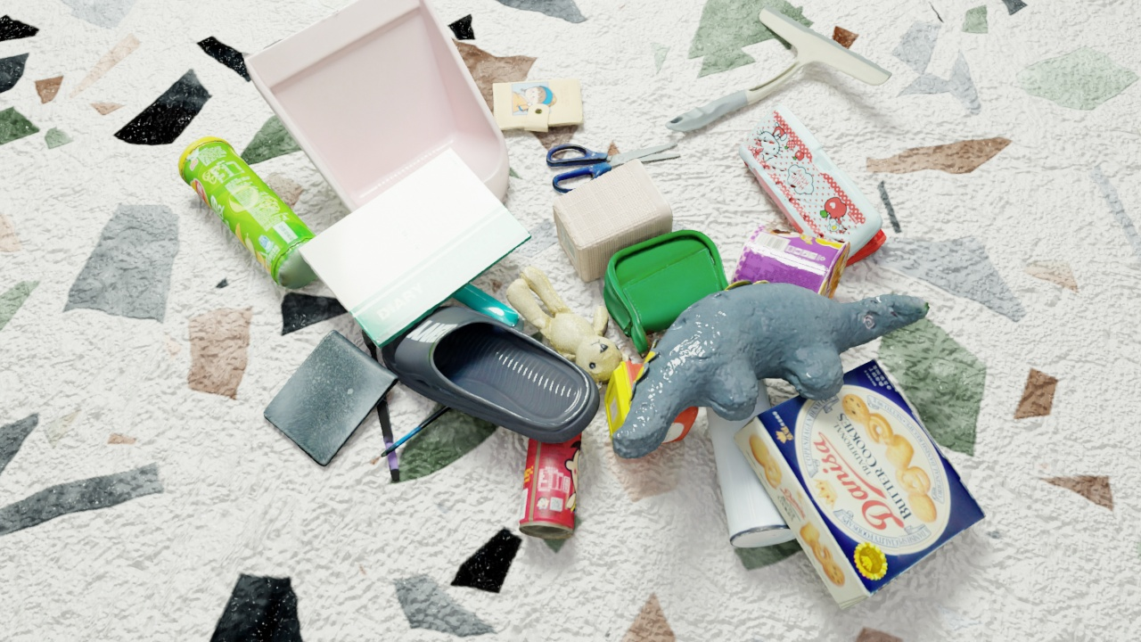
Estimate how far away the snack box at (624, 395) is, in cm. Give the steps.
Edges: (604, 407), (698, 407)
Actual span ≈ 9.4 cm
Span in the image = 698 − 604 = 94 px
Focal length ≈ 820 px
Distance = focal length × actual span / span in the image = 820 × 9.4 / 94 = 82.0 cm
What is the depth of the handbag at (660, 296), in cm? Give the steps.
Edges: (613, 319), (709, 238)
Actual span ≈ 13.8 cm
Span in the image = √((709 − 613)² + (319 − 238)²) = 126 px
Distance = focal length × actual span / span in the image = 820 × 13.8 / 126 = 89.8 cm
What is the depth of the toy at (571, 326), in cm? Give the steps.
Edges: (514, 279), (621, 362)
Actual span ≈ 14.5 cm
Span in the image = √((621 − 514)² + (362 − 279)²) = 135 px
Distance = focal length × actual span / span in the image = 820 × 14.5 / 135 = 88.1 cm
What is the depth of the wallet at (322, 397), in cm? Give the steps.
Edges: (365, 353), (292, 441)
Actual span ≈ 12.2 cm
Span in the image = √((365 − 292)² + (441 − 353)²) = 114 px
Distance = focal length × actual span / span in the image = 820 × 12.2 / 114 = 87.8 cm
